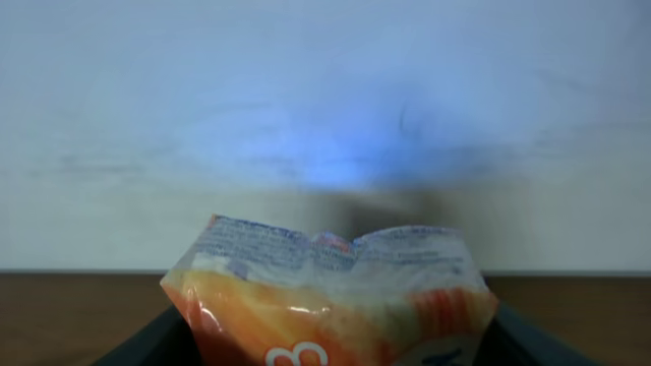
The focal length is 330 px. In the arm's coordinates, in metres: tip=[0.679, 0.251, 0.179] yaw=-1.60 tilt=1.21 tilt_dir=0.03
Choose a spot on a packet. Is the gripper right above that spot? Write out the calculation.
Packet: at (288, 299)
Spot straight below the gripper: (321, 302)
Gap right in the image: about -0.002 m
Gap up in the image: about -0.013 m
Image right, in the arm's axes = (cos(yaw), sin(yaw)) = (cos(-1.60), sin(-1.60)) = (-0.029, -1.000)
Image up, in the arm's axes = (-sin(yaw), cos(yaw)) = (1.000, -0.029)
Move = gap right * image right + gap up * image up = -0.002 * (-0.029, -1.000) + (-0.013) * (1.000, -0.029) = (-0.013, 0.002) m
New position = tip + move = (0.679, 0.251) + (-0.013, 0.002) = (0.666, 0.253) m
Distance to move = sqrt((-0.013)^2 + 0.002^2) = 0.013 m
Lined up (within 0.02 m)? 0.013 < 0.02, so yes
